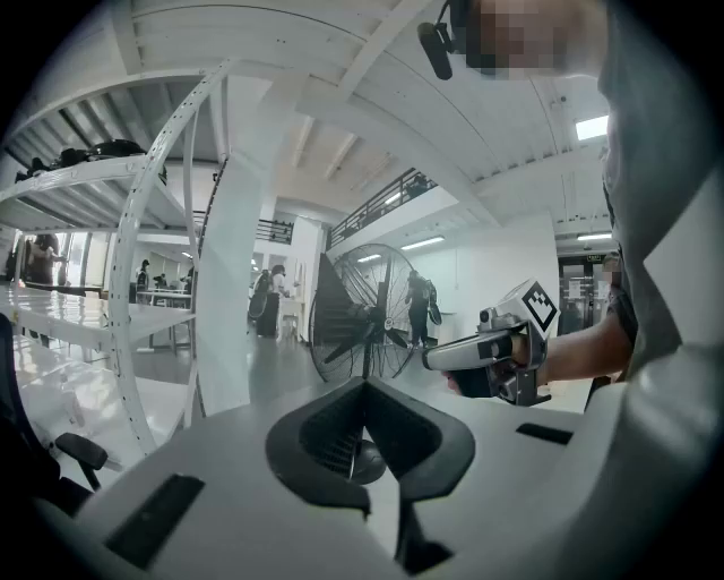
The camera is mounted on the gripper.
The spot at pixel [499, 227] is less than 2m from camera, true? No
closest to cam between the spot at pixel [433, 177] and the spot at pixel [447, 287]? The spot at pixel [433, 177]
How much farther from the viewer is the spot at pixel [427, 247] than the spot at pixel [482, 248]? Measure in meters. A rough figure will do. About 1.0m
